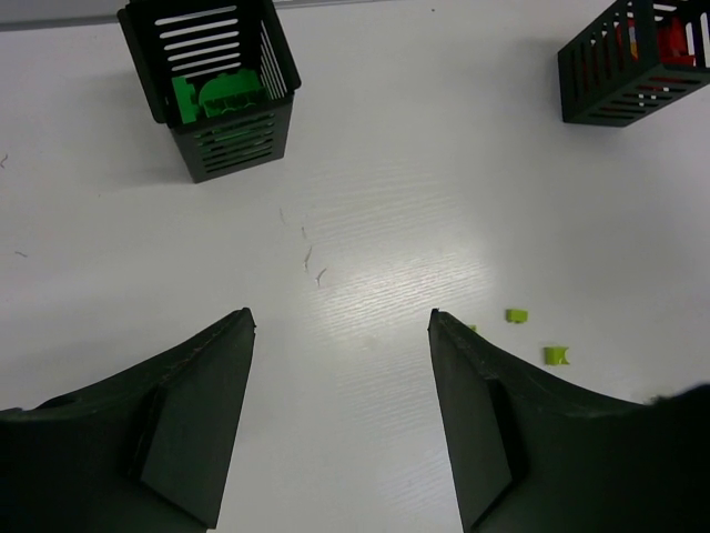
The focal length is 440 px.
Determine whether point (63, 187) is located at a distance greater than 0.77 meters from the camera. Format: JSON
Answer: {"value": false}
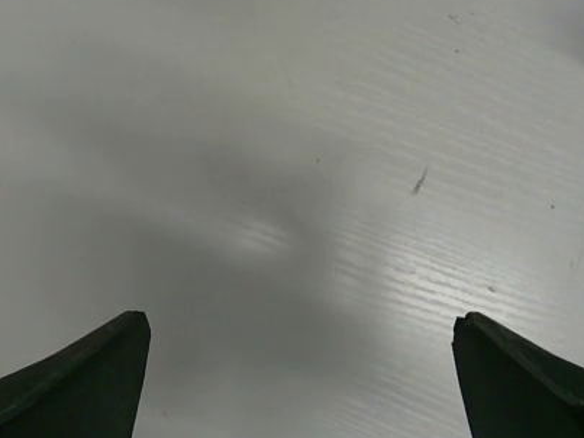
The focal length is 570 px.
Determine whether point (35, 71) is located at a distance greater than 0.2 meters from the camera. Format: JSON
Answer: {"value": true}
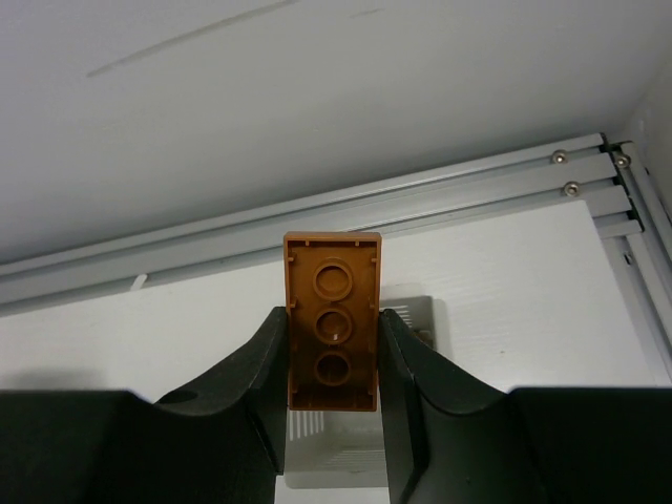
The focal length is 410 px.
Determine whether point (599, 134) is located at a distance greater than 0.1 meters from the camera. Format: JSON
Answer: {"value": true}
